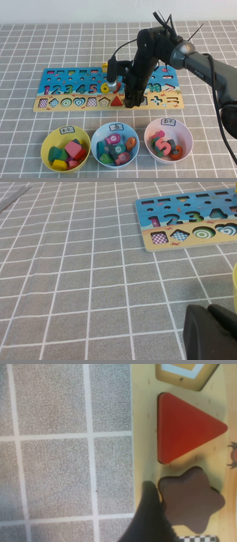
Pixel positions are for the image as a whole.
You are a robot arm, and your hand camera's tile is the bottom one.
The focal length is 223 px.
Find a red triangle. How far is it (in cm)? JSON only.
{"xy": [182, 426], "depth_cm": 11.1}
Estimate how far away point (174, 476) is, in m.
0.12
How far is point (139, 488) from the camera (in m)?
0.12
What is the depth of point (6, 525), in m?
0.13
